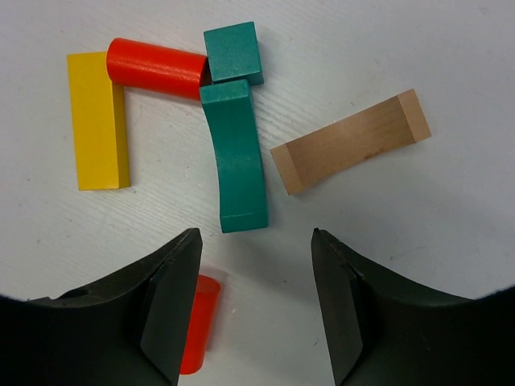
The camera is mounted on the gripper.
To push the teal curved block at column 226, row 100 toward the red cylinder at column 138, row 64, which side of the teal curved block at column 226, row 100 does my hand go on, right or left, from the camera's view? Right.
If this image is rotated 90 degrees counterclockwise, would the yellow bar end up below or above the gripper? Below.
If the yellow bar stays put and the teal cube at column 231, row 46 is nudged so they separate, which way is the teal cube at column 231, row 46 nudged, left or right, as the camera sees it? Right.
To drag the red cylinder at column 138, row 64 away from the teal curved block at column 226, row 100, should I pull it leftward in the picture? Yes.
